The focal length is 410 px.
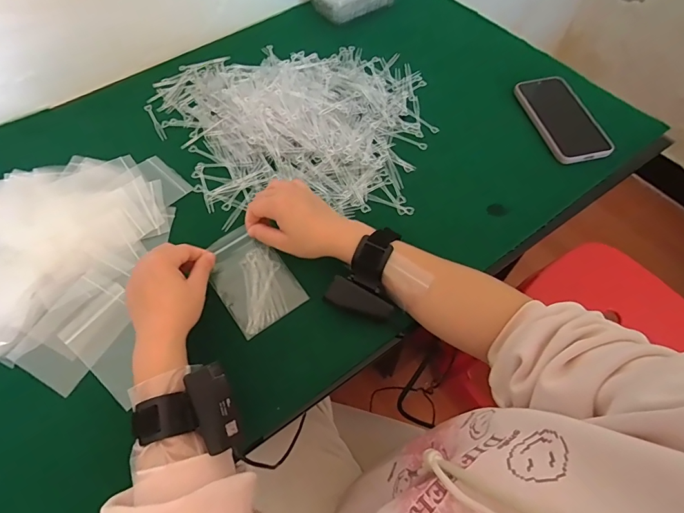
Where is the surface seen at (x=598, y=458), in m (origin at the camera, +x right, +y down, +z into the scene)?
(0.148, 0.117, 0.242)

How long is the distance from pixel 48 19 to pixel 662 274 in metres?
1.751

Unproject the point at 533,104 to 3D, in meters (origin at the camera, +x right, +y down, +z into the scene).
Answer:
(0.282, -0.225, 0.617)

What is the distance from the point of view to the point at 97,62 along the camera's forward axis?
627 mm

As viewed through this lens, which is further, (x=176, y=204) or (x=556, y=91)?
(x=556, y=91)

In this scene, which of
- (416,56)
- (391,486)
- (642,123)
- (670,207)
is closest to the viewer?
(391,486)

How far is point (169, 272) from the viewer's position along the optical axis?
39.8 centimetres

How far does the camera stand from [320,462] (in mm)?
516

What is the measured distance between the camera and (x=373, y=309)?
423mm

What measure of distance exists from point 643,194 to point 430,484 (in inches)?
58.50

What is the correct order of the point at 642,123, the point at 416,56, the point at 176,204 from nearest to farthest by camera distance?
the point at 176,204, the point at 642,123, the point at 416,56

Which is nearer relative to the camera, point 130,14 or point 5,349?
point 5,349

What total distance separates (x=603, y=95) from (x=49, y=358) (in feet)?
2.613

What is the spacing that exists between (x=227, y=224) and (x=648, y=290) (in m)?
0.794

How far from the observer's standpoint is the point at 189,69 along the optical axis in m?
0.660

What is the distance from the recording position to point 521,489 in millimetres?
253

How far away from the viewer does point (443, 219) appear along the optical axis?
52.8cm

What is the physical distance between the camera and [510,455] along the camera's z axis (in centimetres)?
28.2

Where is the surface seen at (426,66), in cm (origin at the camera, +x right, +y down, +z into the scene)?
(13.3, -30.4, 65.7)

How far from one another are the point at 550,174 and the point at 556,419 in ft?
1.282

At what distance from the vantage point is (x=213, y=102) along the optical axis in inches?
23.76

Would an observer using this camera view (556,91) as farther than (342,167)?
Yes

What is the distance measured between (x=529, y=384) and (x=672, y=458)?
0.398 feet
